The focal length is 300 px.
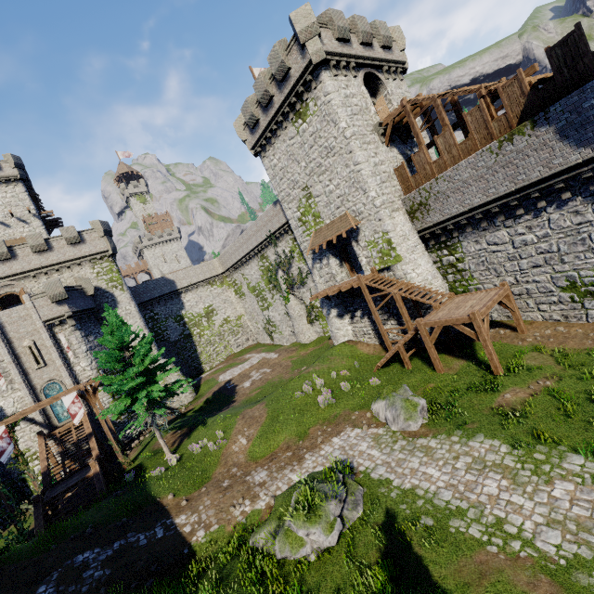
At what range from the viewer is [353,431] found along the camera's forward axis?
15352 millimetres

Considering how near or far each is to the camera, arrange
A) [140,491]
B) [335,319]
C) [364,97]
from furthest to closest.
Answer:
[335,319]
[364,97]
[140,491]

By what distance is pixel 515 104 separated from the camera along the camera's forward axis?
13.7 metres

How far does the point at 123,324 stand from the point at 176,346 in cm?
2421

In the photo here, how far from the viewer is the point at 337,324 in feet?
89.5

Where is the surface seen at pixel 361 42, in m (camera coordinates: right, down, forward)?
(4.57, -18.07, 21.06)

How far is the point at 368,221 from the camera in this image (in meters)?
21.1

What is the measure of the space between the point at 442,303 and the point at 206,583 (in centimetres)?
1687

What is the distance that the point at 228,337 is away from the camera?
157 ft

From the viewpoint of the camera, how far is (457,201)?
17469mm

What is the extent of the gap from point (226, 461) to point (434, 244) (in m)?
19.4

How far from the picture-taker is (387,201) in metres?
20.3

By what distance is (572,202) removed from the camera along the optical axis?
13250 millimetres

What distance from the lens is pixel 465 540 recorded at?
26.5 ft

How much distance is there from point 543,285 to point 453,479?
11.7 meters

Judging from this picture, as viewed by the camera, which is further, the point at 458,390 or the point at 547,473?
the point at 458,390

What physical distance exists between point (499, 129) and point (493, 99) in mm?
3361

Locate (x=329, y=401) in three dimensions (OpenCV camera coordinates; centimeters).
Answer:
(201, 656, 1866)

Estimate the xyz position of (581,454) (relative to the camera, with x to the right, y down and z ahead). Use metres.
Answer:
(8.57, 4.74, 8.95)

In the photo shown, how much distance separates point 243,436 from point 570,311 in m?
19.5

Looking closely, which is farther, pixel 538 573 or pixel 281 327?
pixel 281 327

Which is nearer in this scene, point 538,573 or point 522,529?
point 538,573

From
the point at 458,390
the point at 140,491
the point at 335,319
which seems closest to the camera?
the point at 458,390
